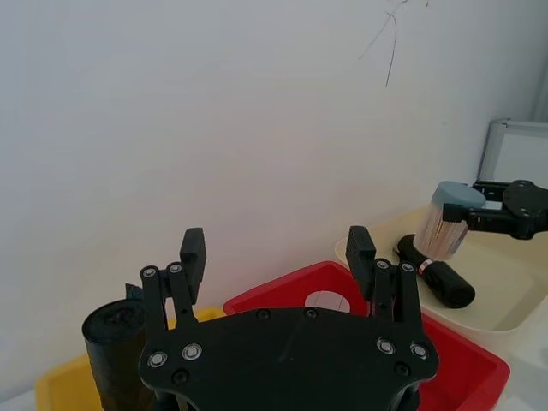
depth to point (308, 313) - 127 mm
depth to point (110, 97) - 324 mm
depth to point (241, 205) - 458 mm
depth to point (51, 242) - 325 mm
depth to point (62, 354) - 366 mm
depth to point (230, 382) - 102 mm
